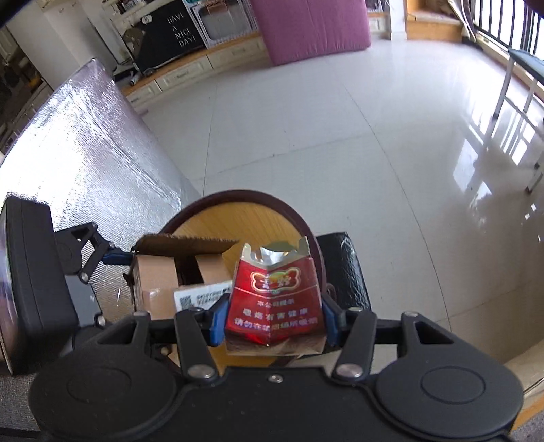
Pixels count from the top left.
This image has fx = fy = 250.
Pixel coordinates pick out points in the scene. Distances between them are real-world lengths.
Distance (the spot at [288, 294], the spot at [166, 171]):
0.536 m
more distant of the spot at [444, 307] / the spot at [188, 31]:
the spot at [188, 31]
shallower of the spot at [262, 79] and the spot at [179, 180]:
the spot at [179, 180]
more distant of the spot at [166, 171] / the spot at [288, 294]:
the spot at [166, 171]
